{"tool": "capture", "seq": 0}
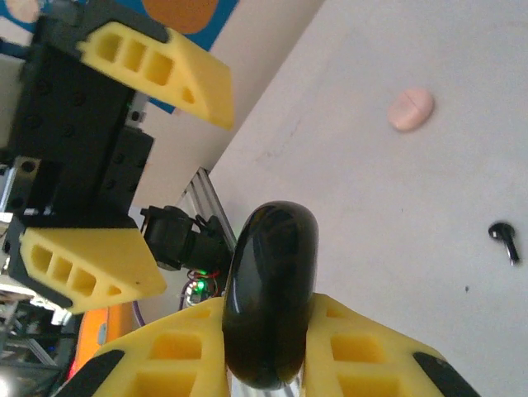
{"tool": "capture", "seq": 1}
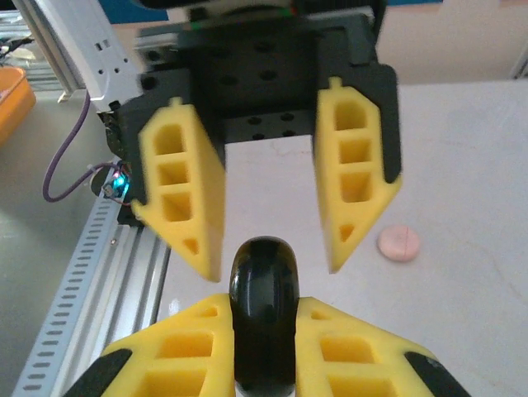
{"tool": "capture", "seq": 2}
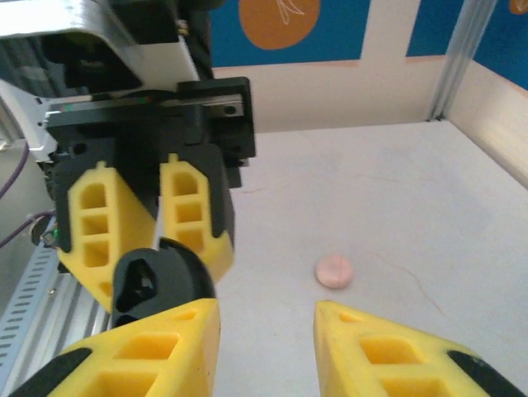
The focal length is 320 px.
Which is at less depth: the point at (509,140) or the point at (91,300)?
The point at (91,300)
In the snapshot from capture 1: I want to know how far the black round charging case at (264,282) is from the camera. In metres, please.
0.084 metres
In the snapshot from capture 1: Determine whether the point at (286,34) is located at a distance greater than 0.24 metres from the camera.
No
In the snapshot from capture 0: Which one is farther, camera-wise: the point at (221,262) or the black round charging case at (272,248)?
The point at (221,262)
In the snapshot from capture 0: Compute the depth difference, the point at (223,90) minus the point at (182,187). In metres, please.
-0.689 metres
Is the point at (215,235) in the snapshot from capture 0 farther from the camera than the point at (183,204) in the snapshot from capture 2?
Yes
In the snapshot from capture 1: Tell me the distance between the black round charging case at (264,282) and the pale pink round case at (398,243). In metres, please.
0.361 metres
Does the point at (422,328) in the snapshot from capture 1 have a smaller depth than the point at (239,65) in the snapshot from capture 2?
Yes
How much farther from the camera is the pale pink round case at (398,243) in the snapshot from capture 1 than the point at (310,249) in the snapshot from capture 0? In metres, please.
0.325 metres
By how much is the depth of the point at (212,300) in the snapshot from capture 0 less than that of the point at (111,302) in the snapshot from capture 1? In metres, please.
0.301 metres
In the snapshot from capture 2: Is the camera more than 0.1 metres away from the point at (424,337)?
No
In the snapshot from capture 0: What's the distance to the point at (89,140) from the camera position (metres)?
0.166 metres
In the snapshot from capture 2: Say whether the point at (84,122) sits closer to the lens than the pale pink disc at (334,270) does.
Yes
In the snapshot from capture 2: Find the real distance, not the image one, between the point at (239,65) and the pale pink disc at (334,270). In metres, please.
0.485 metres
